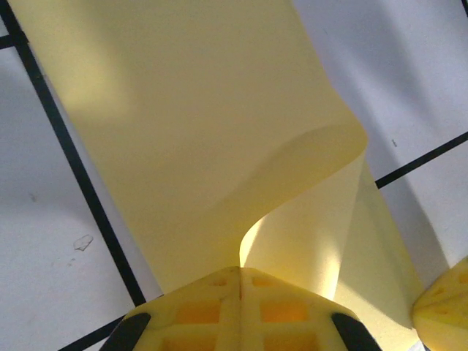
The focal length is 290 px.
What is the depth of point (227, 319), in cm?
6.2
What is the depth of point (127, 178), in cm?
10.0
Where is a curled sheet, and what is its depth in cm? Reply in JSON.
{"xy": [215, 127], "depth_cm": 11.0}
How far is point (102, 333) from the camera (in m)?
0.095
